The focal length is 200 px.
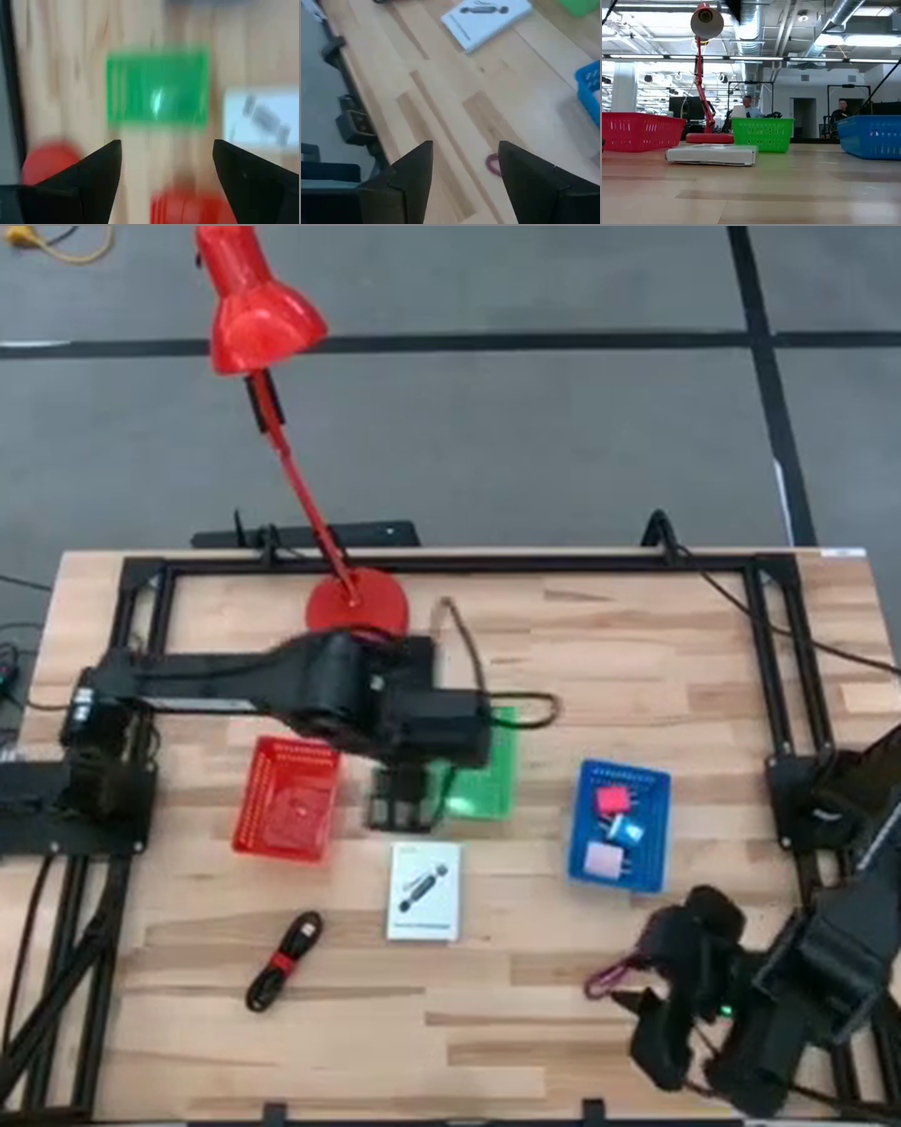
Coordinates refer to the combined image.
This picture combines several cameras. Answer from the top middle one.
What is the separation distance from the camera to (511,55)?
0.305 metres

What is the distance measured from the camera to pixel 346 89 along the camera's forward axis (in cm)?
38.6

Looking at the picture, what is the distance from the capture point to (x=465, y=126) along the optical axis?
0.297 meters

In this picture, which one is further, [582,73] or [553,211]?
[582,73]

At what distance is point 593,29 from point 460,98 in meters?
0.208

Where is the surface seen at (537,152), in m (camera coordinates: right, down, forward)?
(0.112, 0.052, 0.261)

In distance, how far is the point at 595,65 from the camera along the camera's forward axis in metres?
0.212

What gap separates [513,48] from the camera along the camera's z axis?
307 mm

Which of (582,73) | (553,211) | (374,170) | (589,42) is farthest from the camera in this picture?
(374,170)

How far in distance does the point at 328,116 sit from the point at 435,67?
23.1 centimetres

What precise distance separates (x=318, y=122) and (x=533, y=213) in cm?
43.0

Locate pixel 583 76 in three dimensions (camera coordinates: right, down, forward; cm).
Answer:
(14.5, -3.9, 22.1)

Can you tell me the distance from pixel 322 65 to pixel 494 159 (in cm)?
40.2

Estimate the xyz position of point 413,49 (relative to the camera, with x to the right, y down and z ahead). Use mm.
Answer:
(-66, -112, 360)

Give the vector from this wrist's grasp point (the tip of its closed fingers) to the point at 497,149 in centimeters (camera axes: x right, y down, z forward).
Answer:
(5.5, 3.2, 16.6)

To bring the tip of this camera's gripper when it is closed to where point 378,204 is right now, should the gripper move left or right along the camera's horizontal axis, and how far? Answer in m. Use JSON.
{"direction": "left", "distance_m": 0.024}

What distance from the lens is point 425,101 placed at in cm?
32.5

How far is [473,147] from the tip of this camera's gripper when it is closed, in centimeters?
18.0

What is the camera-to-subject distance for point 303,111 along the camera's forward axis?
1.345 feet

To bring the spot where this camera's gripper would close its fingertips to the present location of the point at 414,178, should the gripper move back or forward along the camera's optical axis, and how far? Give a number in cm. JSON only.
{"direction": "back", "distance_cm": 4.1}

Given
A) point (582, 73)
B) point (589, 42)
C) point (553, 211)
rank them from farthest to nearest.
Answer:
point (589, 42), point (582, 73), point (553, 211)

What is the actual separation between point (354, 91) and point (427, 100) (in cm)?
15.1

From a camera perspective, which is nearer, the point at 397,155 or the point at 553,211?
the point at 553,211

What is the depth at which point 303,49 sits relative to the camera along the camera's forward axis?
0.456m

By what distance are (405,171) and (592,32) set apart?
0.327 m

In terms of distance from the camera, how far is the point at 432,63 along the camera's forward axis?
0.341 meters

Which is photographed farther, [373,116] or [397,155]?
[373,116]
